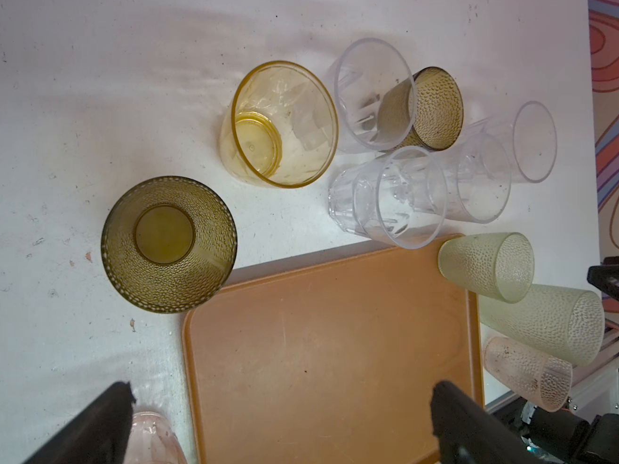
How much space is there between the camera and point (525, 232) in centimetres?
52.2

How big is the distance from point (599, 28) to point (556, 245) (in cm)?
39.8

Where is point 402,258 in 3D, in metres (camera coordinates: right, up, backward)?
(0.111, -0.029, -0.397)

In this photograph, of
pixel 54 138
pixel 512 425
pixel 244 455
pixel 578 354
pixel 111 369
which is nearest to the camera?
pixel 54 138

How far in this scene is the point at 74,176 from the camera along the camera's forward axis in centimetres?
23.0

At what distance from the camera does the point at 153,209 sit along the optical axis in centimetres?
25.5

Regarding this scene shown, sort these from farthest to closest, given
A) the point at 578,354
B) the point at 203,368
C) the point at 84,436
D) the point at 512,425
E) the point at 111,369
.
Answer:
the point at 512,425 → the point at 578,354 → the point at 203,368 → the point at 111,369 → the point at 84,436

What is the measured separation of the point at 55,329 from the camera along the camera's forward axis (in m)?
0.23

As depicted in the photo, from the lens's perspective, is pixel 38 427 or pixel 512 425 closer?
pixel 38 427

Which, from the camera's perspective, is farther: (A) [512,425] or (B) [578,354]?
(A) [512,425]

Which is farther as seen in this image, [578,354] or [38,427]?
[578,354]

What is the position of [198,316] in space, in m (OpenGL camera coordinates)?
(-0.101, -0.071, -0.279)

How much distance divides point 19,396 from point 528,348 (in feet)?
1.78

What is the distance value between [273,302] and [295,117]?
0.17m

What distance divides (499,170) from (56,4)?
424 mm

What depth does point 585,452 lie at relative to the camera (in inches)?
16.52

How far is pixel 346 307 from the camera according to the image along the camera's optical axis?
35.9 cm

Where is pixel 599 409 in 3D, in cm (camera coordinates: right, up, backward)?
(53.7, -30.8, -65.1)

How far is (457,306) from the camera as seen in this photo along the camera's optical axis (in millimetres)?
449

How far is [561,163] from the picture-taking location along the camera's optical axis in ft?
1.85

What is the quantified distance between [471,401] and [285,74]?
212 mm

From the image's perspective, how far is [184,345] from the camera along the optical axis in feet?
0.87

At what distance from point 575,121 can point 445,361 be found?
0.45 m
